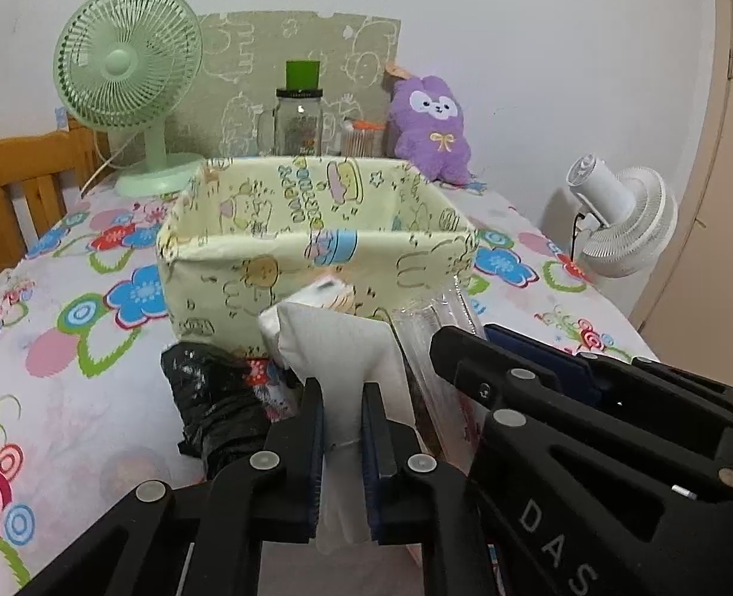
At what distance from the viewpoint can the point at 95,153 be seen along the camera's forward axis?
0.51 metres

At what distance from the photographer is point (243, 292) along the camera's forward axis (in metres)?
0.21

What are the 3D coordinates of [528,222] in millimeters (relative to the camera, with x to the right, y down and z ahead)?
(247, -112, 514)

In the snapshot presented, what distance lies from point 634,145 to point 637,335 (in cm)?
82.3

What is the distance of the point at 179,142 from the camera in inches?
23.39

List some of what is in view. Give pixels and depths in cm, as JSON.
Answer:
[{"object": "folded white cloth", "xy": [340, 349], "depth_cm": 12.4}]

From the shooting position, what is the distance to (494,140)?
0.72m

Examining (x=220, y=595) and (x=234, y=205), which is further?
(x=234, y=205)

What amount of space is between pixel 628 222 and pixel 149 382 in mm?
875

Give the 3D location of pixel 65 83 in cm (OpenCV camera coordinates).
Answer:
(-39.6, -29.1, 30.3)

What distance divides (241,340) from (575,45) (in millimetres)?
920

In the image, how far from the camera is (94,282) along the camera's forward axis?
29.6 centimetres

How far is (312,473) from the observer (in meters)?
0.07

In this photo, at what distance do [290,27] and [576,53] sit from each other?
0.64 metres

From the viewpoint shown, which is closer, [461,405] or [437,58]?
[461,405]

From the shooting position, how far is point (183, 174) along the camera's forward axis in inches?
19.51

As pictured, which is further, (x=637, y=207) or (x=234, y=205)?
(x=637, y=207)

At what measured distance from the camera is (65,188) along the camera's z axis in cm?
56.0
